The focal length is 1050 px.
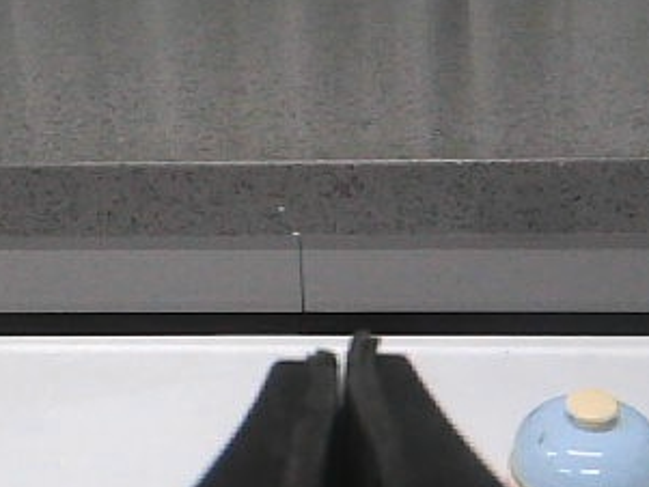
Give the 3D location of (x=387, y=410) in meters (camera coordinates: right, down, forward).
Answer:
(0.006, 0.016, 0.104)

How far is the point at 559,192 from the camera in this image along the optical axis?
19.97 inches

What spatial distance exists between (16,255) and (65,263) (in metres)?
0.026

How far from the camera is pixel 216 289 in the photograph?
560 millimetres

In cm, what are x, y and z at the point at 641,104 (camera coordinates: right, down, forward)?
(17.5, -7.7, 57.9)

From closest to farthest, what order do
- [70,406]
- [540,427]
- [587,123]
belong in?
[540,427] → [70,406] → [587,123]

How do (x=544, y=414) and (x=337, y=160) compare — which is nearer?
(x=544, y=414)

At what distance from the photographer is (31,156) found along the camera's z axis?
536mm

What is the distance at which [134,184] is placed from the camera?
0.525 m

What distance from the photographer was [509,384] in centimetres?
50.4

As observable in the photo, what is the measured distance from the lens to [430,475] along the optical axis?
0.091 metres

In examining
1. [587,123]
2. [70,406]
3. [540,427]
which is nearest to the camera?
[540,427]

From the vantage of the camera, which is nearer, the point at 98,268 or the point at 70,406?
the point at 70,406

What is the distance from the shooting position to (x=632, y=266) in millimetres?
535

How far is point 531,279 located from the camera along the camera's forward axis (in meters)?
0.543

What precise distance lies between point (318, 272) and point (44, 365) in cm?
14.5

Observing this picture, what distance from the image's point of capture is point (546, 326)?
1.819ft

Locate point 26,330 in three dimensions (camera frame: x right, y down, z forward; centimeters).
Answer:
(-16.0, 4.7, 57.8)

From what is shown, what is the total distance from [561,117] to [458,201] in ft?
0.297

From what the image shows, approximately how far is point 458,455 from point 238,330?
478mm

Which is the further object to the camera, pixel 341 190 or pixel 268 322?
pixel 268 322

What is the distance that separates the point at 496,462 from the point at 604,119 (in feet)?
0.664

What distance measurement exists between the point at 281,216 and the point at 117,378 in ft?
0.369
